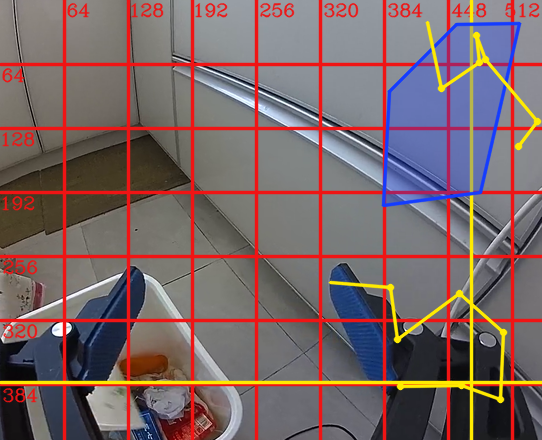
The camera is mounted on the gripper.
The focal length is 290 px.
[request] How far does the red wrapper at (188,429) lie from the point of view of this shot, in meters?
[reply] about 0.336 m
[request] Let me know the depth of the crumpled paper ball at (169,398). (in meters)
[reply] about 0.347 m
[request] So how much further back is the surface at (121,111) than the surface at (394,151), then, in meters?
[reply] about 0.648 m
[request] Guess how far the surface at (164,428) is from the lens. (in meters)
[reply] about 0.335 m
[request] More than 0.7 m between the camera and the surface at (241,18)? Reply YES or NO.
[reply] NO
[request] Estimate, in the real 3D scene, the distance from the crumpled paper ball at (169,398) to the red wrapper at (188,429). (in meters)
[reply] about 0.059 m
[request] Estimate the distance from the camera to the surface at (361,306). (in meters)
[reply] about 0.092 m
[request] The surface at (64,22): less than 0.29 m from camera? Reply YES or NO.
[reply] NO
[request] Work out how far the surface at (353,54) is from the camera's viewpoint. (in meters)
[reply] about 0.257 m
